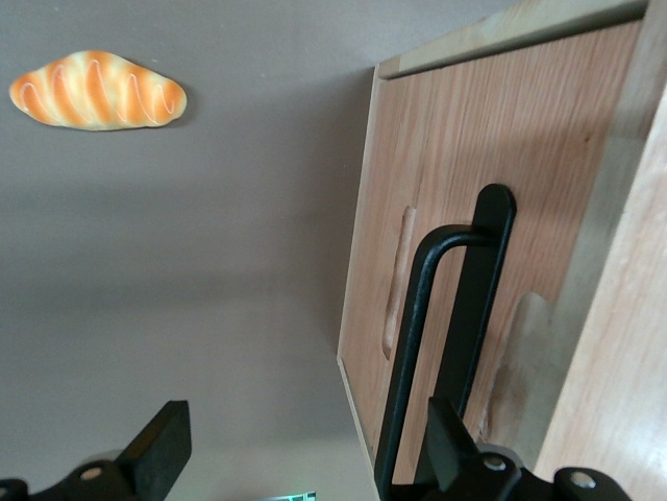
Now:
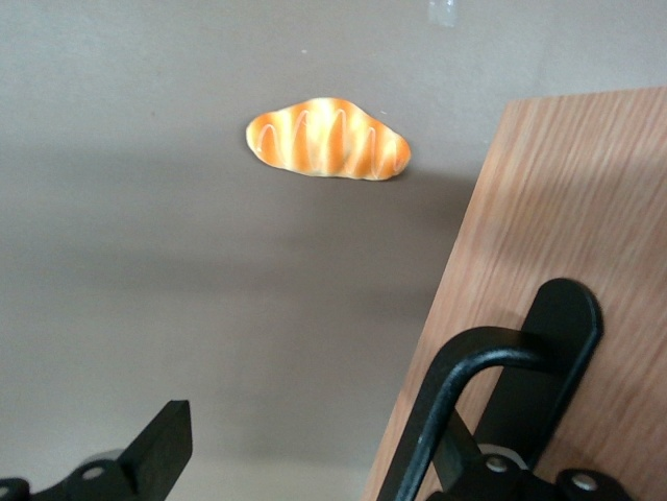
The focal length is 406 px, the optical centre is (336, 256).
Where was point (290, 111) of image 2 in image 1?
[46, 67]
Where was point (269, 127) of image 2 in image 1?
[28, 86]
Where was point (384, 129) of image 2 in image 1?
[148, 75]
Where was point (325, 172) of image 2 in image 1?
[103, 124]
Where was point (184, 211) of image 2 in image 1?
out of view
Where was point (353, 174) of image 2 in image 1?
[130, 122]
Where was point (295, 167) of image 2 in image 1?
[69, 122]
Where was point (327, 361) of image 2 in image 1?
[171, 309]
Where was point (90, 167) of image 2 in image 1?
out of view
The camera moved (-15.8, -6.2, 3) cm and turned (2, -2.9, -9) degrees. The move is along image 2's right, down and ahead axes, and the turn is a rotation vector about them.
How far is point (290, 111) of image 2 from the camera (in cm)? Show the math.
Same point in image 1: (46, 67)
Lens distortion: small
Without the rotation = (46, 67) rotated by (-2, 2.9, 9) degrees = (110, 50)
Disparity in x = 110 - 290 = -180 px
Pixels from centre = 110 - 336 = -226 px
Depth = (focal length × move right - pixels from centre × move ahead) / disparity = (406 × (-15.8) - (-226) × 3) / (-180) = (-6414.8 - (-678)) / (-180) = -5736.8 / (-180) = 31.9 cm
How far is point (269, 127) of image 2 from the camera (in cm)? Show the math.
Same point in image 1: (28, 86)
Lens distortion: small
Without the rotation = (28, 86) rotated by (-2, 2.9, 9) degrees = (91, 66)
Disparity in x = 91 - 269 = -178 px
Pixels from centre = 91 - 336 = -245 px
Depth = (focal length × move right - pixels from centre × move ahead) / disparity = (406 × (-15.8) - (-245) × 3) / (-178) = (-6414.8 - (-735)) / (-178) = -5679.8 / (-178) = 31.9 cm
